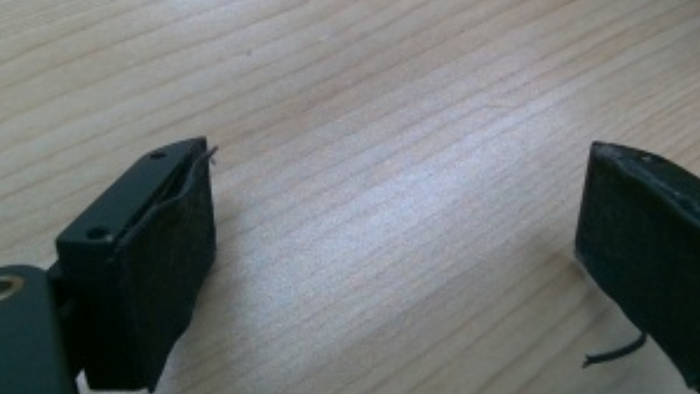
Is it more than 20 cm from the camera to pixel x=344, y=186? No.
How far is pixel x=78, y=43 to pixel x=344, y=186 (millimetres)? 78 mm
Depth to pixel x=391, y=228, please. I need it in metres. Looks like 0.110 m.
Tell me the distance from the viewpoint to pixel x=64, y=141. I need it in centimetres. Depth: 11.4 cm.
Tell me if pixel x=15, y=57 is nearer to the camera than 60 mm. No.
